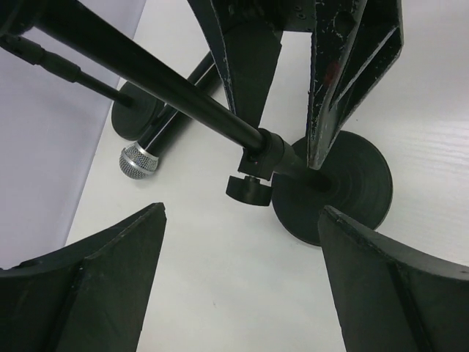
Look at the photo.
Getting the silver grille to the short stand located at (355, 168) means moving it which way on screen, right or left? right
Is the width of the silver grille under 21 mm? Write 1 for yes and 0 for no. 0
